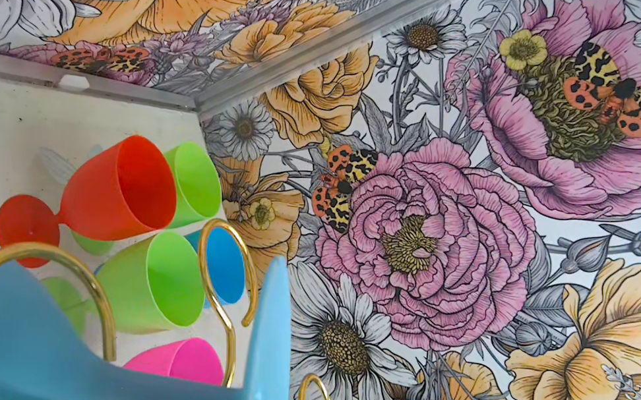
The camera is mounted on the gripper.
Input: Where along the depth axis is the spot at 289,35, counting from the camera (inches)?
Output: 30.1 inches
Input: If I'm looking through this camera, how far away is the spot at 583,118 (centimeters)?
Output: 75.3 centimeters
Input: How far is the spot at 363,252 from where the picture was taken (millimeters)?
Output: 860 millimeters
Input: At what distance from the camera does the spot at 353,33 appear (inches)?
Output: 32.0 inches
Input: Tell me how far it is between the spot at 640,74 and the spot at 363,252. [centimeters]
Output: 47.5 centimeters
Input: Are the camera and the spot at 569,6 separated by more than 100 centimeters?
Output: no
